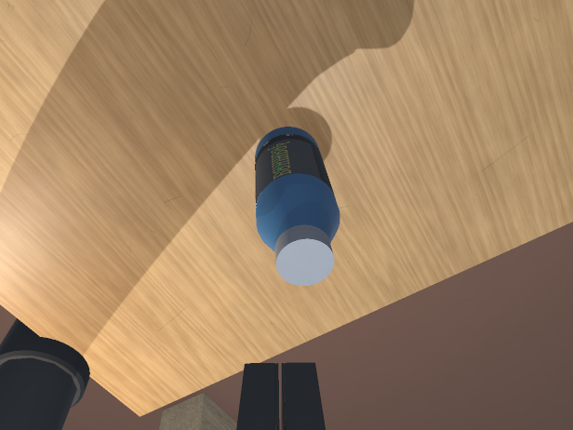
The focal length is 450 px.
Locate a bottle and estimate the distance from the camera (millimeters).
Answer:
[295, 205], 246 millimeters

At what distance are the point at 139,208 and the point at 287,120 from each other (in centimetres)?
13.8

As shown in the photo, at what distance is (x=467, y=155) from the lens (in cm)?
35.5

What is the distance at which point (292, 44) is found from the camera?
303mm

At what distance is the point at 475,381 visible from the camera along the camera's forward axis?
1.777 meters

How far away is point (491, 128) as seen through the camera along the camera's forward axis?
345 mm

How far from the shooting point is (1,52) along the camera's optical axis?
29.4cm

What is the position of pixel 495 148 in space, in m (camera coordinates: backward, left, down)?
(-0.353, -0.163, -0.052)

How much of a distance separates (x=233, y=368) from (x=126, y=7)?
1.116ft

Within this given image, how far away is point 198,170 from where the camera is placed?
346mm

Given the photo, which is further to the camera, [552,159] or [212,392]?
[212,392]

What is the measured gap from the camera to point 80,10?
0.932 ft

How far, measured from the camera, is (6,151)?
0.328 m

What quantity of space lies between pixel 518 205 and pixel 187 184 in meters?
0.275

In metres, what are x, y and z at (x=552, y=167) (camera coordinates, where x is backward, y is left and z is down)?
(-0.365, -0.214, -0.039)

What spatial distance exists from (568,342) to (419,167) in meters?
1.717

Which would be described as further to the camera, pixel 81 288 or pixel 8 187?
pixel 81 288
